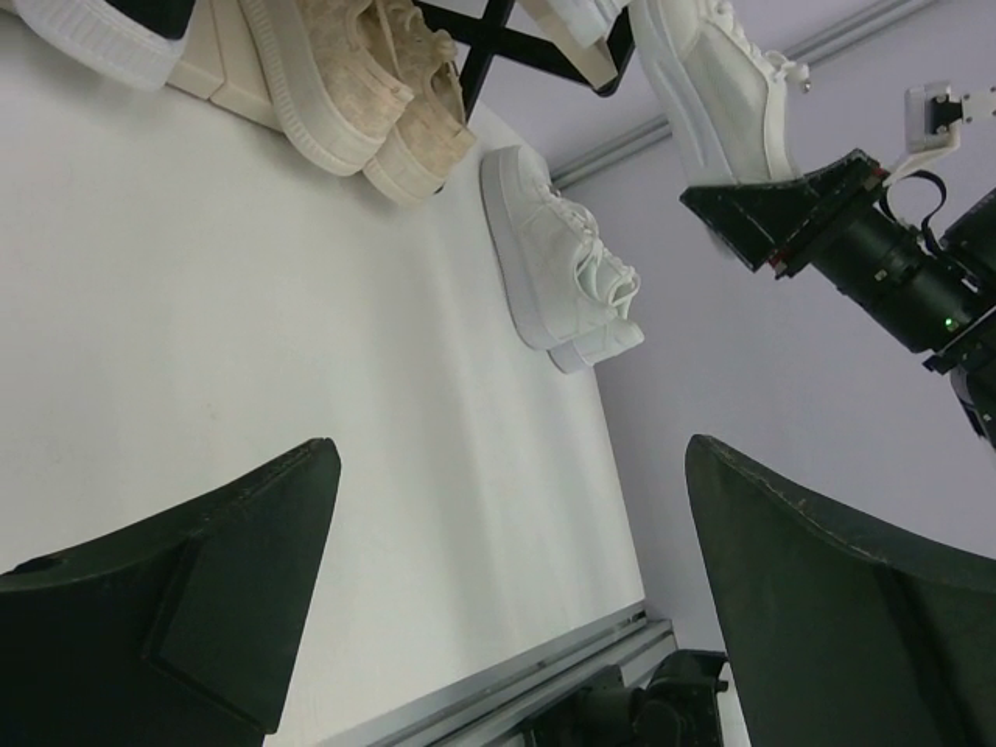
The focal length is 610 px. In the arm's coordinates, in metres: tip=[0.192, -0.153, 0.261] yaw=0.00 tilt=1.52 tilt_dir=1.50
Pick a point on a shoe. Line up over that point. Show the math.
Shoe: at (129, 39)
Where the gripper would land: (45, 600)
Gap right in the image ~ -0.097 m (measured in the arm's xy plane; from this camera angle, the point appears right of the landing spot)
Gap up in the image ~ 0.242 m
Image right, in the arm's axes = (cos(yaw), sin(yaw)) = (cos(0.00), sin(0.00)) = (1.000, 0.000)
Image up, in the arm's axes = (-sin(yaw), cos(yaw)) = (0.000, 1.000)
Move = gap right * image right + gap up * image up = -0.097 * (1.000, 0.000) + 0.242 * (0.000, 1.000) = (-0.097, 0.242) m
Target = tip + move = (0.192, -0.153) + (-0.097, 0.242) = (0.095, 0.089) m
Length of the move = sqrt((-0.097)**2 + 0.242**2) = 0.261 m
Lined up before moving (within 0.02 m)? 0.261 >= 0.02, so no
